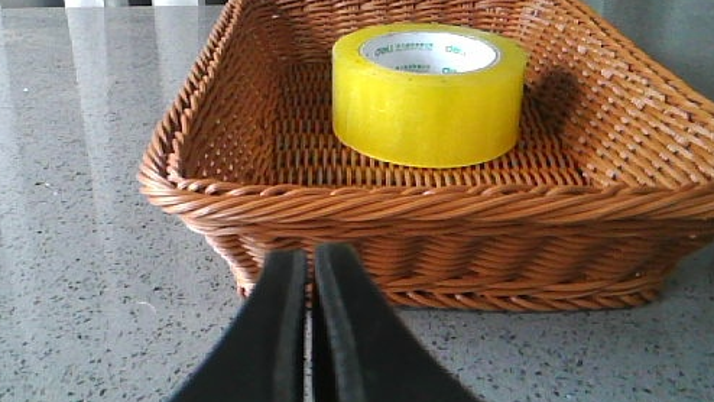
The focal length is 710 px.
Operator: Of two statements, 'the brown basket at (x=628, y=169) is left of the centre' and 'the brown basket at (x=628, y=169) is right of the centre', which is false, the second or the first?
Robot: The first
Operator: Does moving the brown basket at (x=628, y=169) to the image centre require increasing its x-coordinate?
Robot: No
